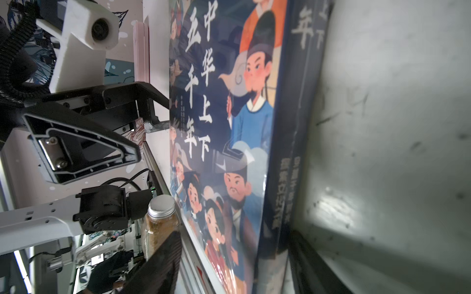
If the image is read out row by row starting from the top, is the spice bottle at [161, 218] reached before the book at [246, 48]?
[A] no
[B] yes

A

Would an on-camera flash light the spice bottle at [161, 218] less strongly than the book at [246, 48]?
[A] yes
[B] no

A

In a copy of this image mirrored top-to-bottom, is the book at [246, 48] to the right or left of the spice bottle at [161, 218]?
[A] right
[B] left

A

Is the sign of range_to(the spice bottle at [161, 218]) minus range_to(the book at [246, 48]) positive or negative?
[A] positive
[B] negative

A

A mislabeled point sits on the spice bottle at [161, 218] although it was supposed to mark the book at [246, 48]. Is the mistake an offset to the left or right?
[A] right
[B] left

B

